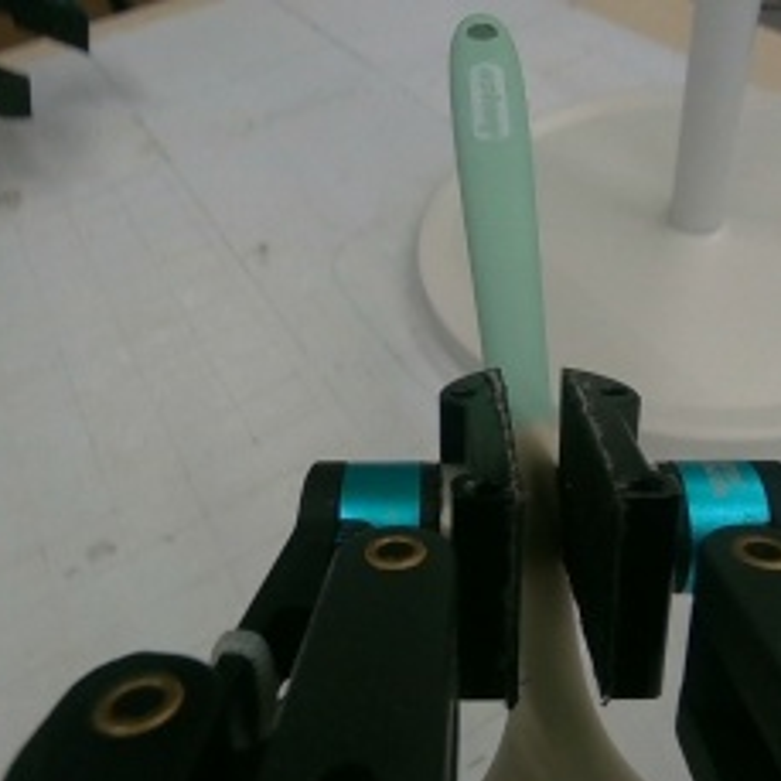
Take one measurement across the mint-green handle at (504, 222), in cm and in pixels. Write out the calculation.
Physical size ≈ 1.2 cm
Opposite edges: (464, 226), (536, 219)
Size in the image = sqrt((536 - 464)^2 + (226 - 219)^2) = 72 px
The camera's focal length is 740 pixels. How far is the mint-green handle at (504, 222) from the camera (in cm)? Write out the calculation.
Depth = focal length * physical size / size in the image = 740 * 1.2 / 72 = 12.3 cm
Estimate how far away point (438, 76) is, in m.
0.397
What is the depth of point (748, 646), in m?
0.060
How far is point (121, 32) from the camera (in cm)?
50.0
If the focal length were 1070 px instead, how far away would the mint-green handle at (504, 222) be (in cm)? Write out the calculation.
Depth = focal length * physical size / size in the image = 1070 * 1.2 / 72 = 17.8 cm
